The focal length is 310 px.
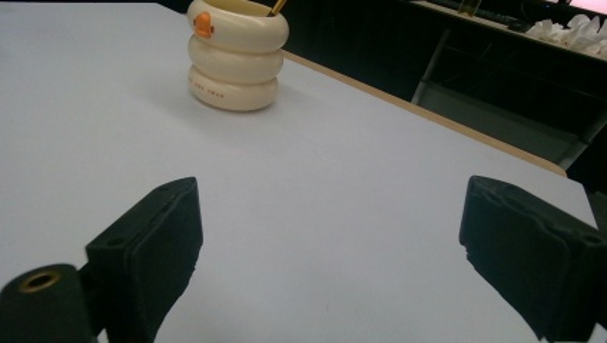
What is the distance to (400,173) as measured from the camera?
31.3cm

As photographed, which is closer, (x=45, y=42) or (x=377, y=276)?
(x=377, y=276)

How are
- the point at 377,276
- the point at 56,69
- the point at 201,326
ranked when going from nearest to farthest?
the point at 201,326 < the point at 377,276 < the point at 56,69

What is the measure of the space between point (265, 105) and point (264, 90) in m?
0.019

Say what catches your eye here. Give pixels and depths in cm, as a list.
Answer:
- holder (236,60): 30.5 cm

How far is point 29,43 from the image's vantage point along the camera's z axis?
0.374 m

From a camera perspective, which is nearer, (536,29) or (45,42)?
(45,42)

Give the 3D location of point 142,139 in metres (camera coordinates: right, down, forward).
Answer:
(-0.140, -0.028, 0.270)

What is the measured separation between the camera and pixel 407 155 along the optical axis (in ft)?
1.139

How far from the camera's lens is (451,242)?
0.807 ft

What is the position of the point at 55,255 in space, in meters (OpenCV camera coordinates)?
(-0.137, 0.046, 0.170)

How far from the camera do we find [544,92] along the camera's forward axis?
1442mm

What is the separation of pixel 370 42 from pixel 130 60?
150.6 centimetres

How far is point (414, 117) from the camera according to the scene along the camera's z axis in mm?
443

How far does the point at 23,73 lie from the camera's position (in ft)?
1.039

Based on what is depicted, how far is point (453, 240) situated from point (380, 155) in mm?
119

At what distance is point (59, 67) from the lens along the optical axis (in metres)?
0.341

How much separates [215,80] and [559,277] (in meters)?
0.315
